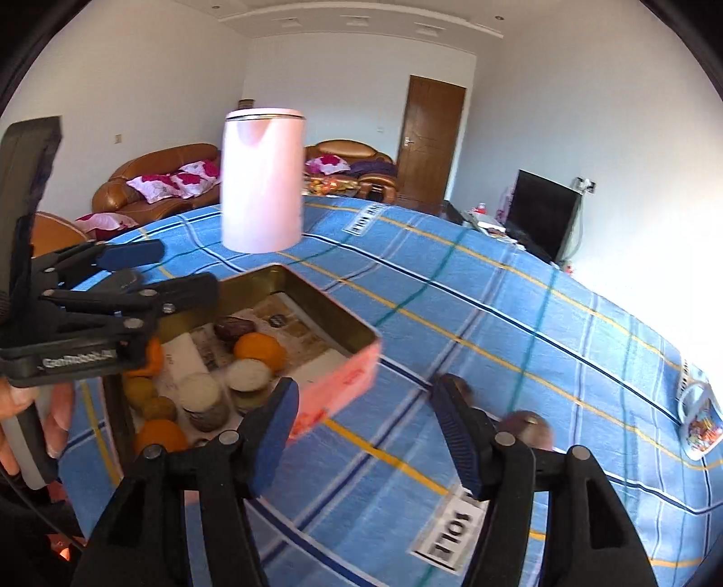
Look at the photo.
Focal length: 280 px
(1) Could you estimate how far the point at (321, 149) is from the camera? [centimetres] No need to be exact.
Solution: Roughly 328cm.
(2) Could you estimate how far the round fruit at (526, 429) is from the camera? [centimetres] No need to be exact.
Solution: Roughly 14cm.
(3) Could you estimate how far the point at (236, 146) is from the camera? [centimetres] No need to be exact.
Solution: Roughly 30cm.
(4) Could you estimate how far the tray at (334, 333) is from the camera? [centimetres] No need to be exact.
Solution: Roughly 25cm.
(5) Could you estimate how far the point at (408, 384) is from the camera? [centimetres] No need to be exact.
Solution: Roughly 23cm.
(6) Could you estimate how far the point at (324, 386) is from the camera? [centimetres] No need to be exact.
Solution: Roughly 17cm.
(7) Is the point at (377, 136) less than 200cm from the camera?
Solution: No
